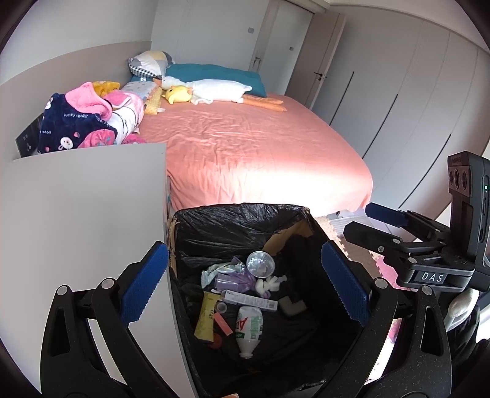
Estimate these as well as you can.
[request] Compute the position of the plastic cup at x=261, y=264 relative to the camera in m. Axis convention: x right, y down, z forward.
[reply] (0.042, 0.197, 0.509)
